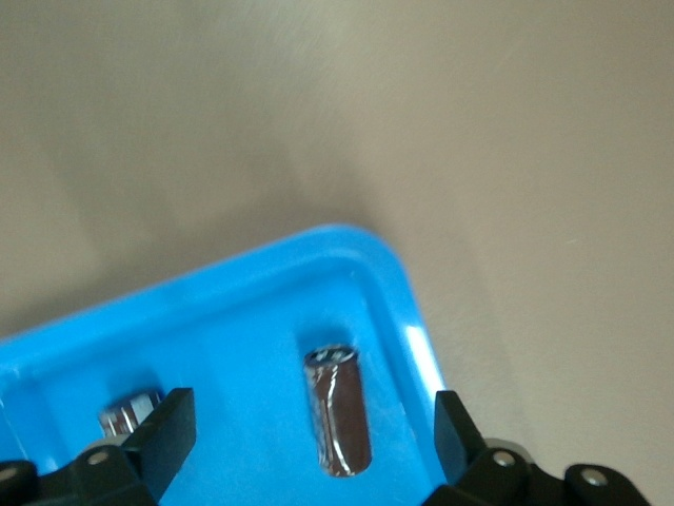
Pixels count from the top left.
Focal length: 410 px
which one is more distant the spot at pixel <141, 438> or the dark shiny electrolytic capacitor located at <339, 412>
The dark shiny electrolytic capacitor located at <339, 412>
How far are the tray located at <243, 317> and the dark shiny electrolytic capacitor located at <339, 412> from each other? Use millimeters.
73 millimeters
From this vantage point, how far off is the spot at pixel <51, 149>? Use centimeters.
21.6 centimeters
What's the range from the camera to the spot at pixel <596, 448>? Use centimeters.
24.2 centimeters
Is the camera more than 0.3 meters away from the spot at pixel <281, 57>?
No
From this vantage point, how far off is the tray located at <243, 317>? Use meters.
0.227 meters
